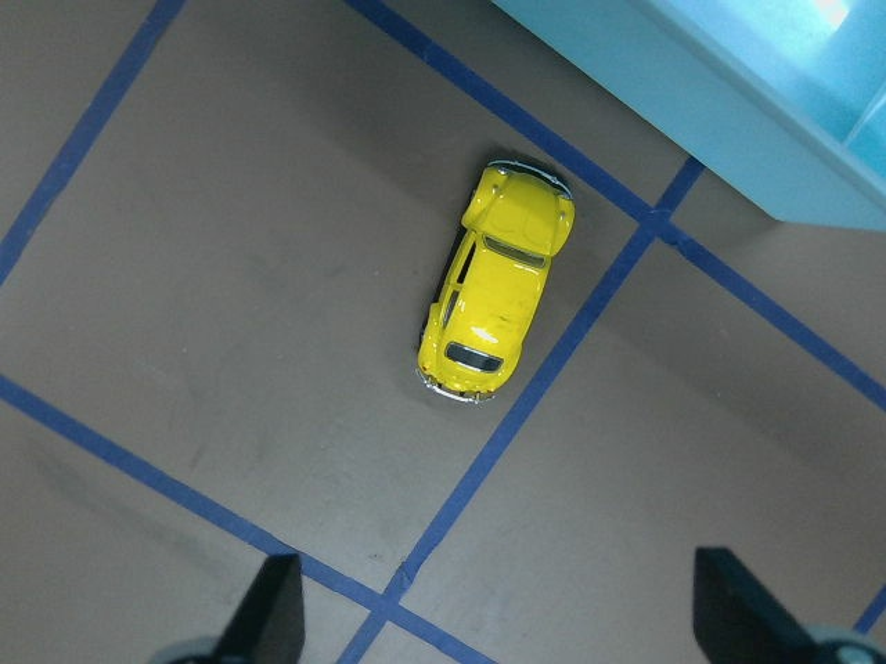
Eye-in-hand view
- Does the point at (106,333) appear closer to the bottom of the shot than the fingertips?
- no
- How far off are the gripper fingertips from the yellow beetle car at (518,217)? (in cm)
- 16.7 centimeters
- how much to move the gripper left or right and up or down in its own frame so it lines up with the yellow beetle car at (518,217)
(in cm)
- 2.0 centimeters to the right / 9.7 centimeters up
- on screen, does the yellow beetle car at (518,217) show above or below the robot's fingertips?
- above
